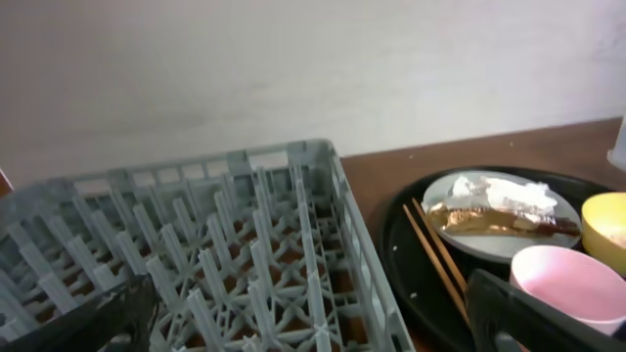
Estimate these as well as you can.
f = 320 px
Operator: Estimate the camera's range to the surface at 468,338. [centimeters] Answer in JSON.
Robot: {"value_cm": 30.2}
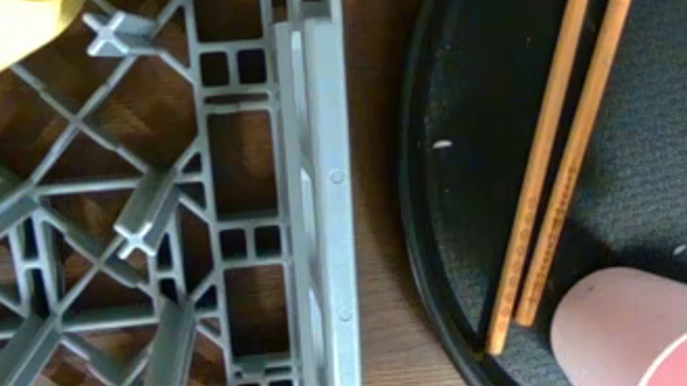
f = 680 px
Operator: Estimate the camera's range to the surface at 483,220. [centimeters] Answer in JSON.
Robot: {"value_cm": 29.3}
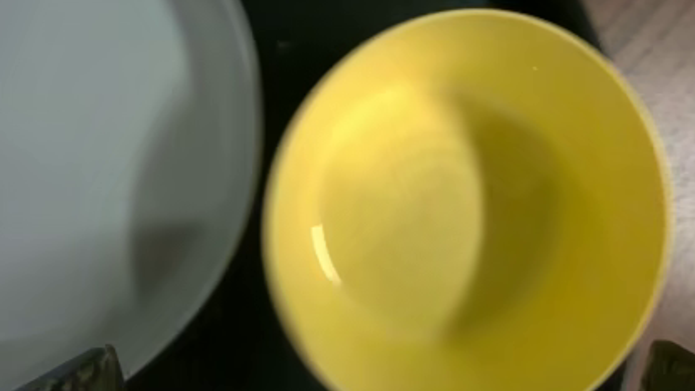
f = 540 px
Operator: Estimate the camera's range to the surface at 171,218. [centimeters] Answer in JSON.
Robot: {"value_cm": 18.4}
